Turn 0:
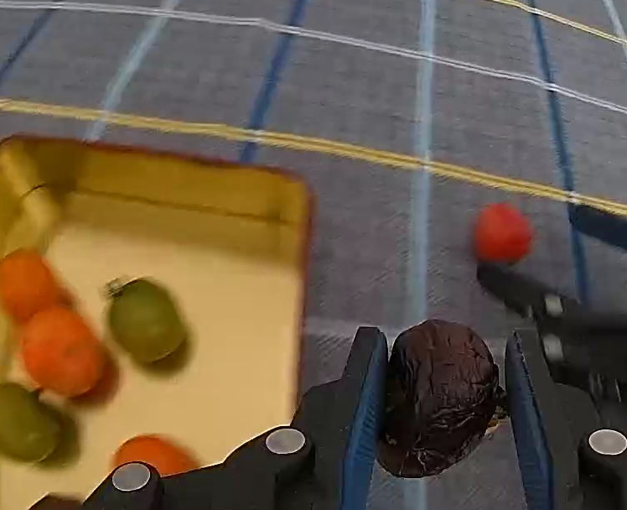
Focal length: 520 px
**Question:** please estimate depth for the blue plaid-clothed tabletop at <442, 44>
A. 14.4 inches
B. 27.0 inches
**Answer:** A.

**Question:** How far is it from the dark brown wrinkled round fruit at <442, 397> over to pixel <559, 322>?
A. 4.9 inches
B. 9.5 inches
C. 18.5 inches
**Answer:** A.

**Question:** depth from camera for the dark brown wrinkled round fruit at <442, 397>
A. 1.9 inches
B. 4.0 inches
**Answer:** B.

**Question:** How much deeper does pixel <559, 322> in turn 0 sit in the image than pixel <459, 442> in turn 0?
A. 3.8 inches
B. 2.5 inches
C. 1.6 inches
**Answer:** A.

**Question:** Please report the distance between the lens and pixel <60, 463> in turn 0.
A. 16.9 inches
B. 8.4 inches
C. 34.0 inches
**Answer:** B.

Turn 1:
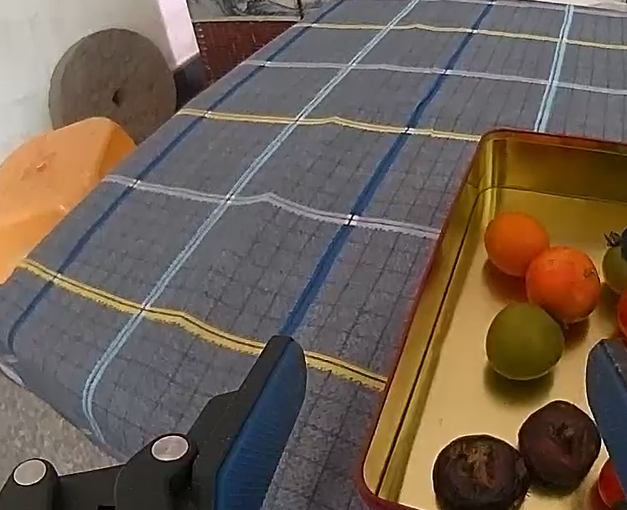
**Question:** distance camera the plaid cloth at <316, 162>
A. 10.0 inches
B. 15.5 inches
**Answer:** B.

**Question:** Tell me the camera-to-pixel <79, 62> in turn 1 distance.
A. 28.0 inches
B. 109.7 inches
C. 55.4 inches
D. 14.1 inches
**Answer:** C.

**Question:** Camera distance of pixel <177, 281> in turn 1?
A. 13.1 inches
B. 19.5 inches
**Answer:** A.

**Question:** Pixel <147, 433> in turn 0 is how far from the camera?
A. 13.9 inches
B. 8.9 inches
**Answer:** B.

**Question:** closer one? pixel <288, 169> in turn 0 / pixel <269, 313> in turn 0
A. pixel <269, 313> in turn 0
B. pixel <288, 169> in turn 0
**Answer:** A.

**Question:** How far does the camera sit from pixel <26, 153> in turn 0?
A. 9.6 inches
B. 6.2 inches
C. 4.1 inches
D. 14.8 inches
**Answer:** A.

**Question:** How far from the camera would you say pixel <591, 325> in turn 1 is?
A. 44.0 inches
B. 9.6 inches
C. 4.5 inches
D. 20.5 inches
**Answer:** B.

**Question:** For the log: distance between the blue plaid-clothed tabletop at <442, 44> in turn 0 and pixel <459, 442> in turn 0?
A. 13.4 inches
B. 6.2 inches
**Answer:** A.

